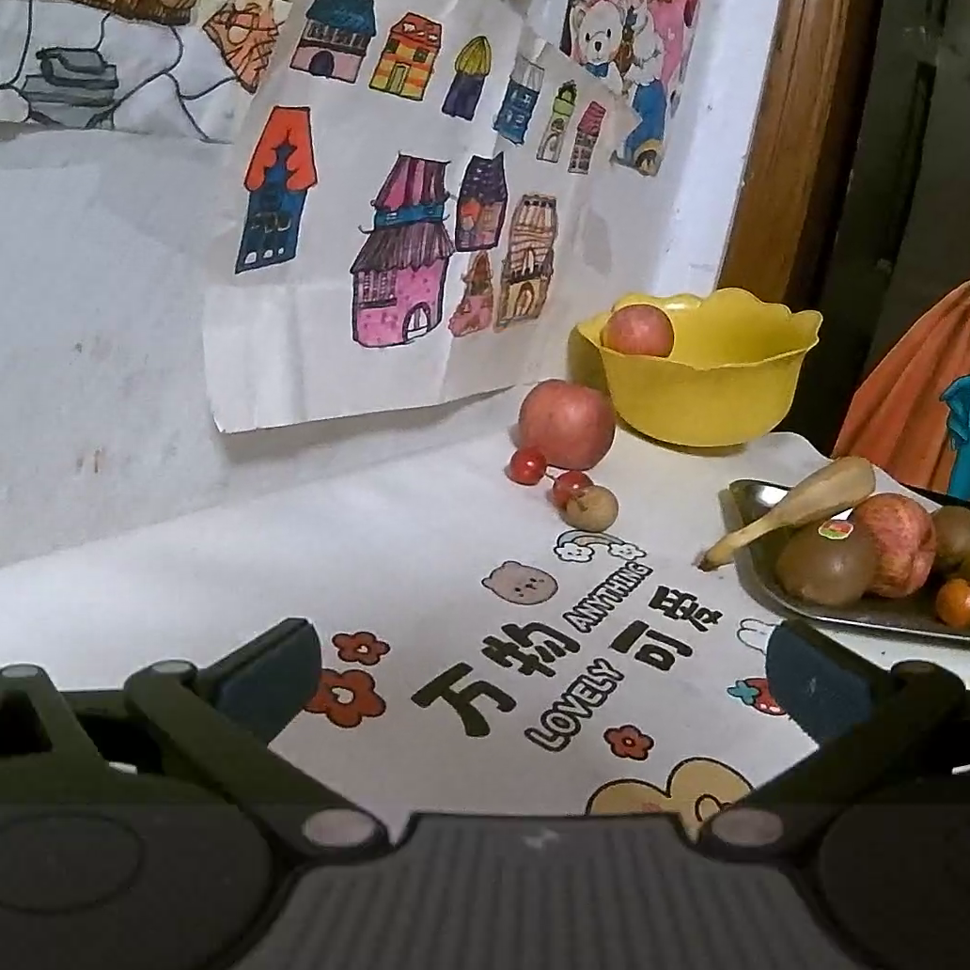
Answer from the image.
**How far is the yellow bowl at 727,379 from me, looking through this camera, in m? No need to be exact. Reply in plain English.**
That's 0.54 metres.

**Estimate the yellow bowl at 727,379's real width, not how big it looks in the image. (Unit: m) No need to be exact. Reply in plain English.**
Close to 0.17 metres.

